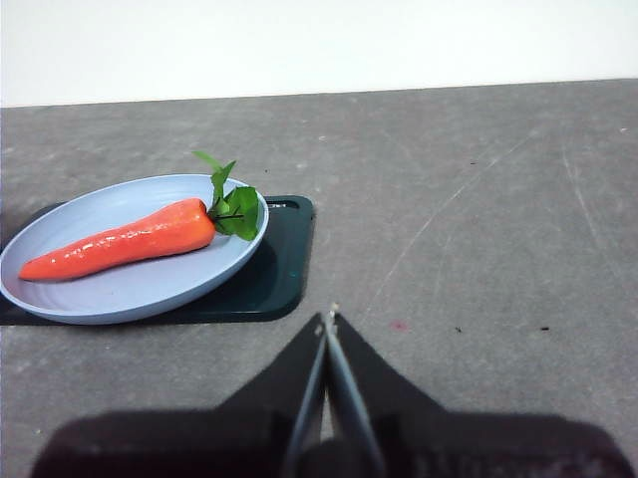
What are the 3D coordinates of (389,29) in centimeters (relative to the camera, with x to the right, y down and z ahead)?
(9.2, -30.9, 66.9)

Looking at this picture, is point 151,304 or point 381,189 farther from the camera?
point 381,189

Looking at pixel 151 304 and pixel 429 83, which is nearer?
pixel 151 304

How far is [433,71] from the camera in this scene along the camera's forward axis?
0.698 meters

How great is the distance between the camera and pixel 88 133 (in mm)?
625

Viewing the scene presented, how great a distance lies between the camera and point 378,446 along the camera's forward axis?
6.9 centimetres

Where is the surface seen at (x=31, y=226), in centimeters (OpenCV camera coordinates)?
(-23.6, -0.9, 36.1)

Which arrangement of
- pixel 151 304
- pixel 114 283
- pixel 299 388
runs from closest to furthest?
1. pixel 299 388
2. pixel 151 304
3. pixel 114 283

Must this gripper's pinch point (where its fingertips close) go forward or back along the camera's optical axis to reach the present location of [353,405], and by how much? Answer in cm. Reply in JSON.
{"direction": "back", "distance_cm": 3.6}

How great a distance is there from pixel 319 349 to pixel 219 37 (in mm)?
691

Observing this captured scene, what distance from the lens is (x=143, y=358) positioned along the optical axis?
0.279 metres

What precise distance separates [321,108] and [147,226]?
396 mm

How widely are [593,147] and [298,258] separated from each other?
0.358 metres

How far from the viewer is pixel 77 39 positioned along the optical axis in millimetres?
699

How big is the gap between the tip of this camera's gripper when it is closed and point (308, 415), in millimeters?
33

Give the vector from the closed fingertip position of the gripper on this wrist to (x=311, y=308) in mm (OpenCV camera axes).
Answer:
(-12, 19, 185)

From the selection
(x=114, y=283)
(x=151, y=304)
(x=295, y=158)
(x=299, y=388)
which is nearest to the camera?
(x=299, y=388)

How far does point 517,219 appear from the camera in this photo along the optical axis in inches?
15.00

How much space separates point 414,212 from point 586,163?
0.658 feet

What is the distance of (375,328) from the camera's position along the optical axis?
288 millimetres

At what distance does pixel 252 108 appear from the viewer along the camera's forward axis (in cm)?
68.3

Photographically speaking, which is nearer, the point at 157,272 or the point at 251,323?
the point at 251,323

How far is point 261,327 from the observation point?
29.6 cm

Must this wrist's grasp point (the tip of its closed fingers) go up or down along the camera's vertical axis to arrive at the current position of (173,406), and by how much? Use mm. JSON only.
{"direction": "down", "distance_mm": 64}

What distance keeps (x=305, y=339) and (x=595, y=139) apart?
51.7 cm

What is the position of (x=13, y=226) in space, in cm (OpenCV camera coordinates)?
(-29.6, -1.0, 42.5)

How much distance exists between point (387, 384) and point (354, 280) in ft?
0.795
